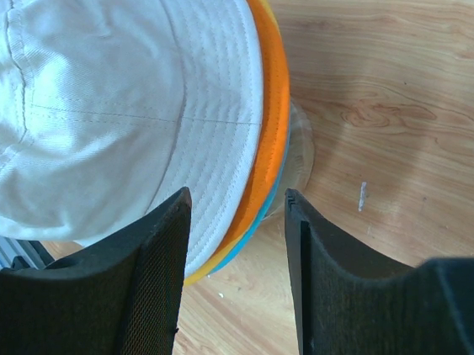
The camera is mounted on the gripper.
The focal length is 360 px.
Query: Pick the item nearer the photo's right edge: the hat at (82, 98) or the brim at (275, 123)?
Result: The brim
Query: With a barrier placed midway between the hat and the brim, which side of it in the image, right or left, would the arm reach to grab the hat?
Result: Left
